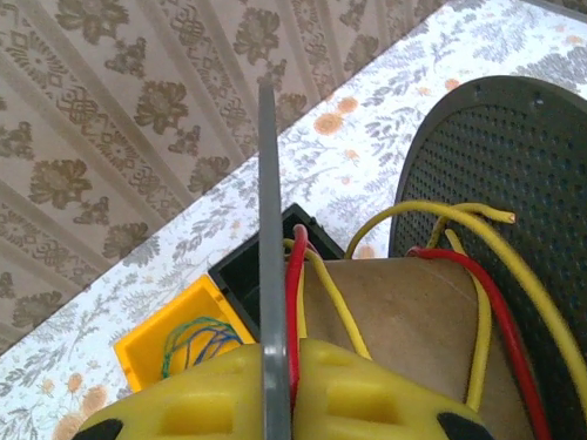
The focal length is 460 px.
- deeper of the surface at (60, 205) and the surface at (569, 197): the surface at (60, 205)
- the surface at (79, 412) depth from viewpoint: 0.520 meters
- the surface at (373, 248) → the surface at (79, 412) length: 0.387 meters
- the surface at (373, 248) depth value: 0.532 meters
